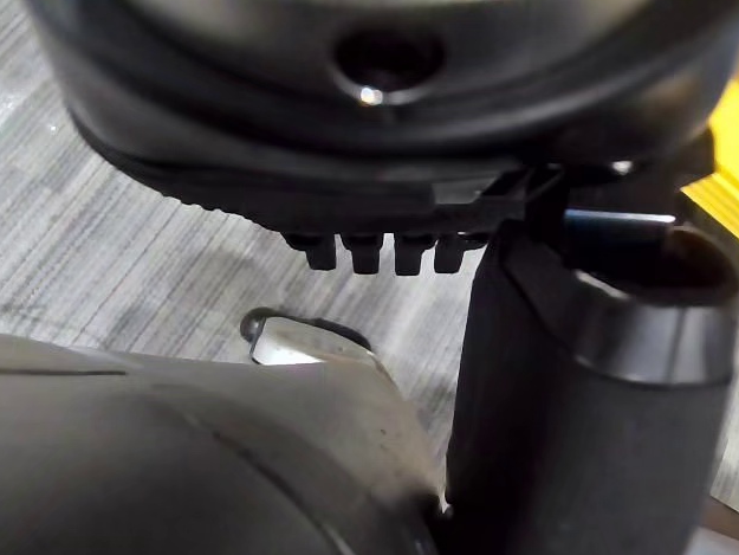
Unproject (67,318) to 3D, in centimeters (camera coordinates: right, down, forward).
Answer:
(-44.7, 6.2, 54.2)

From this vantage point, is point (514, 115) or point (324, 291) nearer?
point (514, 115)

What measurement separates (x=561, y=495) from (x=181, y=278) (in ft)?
1.977

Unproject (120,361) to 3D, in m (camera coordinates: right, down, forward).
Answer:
(-0.071, 0.024, 0.103)

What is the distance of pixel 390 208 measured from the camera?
0.222 feet

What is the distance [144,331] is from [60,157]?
0.288 meters

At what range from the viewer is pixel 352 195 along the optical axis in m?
0.063

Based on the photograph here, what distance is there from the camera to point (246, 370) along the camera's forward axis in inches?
5.05

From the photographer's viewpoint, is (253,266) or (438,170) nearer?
(438,170)

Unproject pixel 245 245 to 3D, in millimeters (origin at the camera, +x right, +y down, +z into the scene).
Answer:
(-194, -49, 569)

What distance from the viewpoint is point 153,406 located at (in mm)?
72

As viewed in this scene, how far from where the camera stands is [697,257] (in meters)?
0.049

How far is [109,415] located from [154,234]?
0.575m

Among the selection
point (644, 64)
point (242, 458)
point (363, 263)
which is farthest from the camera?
point (363, 263)

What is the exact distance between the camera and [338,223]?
0.259 ft

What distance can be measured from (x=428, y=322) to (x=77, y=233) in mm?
556

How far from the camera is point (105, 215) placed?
1.825 ft

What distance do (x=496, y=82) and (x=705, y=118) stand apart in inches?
1.17

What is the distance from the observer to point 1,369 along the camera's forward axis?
0.246 ft

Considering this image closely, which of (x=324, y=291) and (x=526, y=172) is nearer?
(x=526, y=172)

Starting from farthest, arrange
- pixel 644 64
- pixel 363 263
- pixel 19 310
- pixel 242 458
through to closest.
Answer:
pixel 19 310 → pixel 363 263 → pixel 242 458 → pixel 644 64

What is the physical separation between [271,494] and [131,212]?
0.619 meters

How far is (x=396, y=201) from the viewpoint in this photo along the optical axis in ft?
0.209
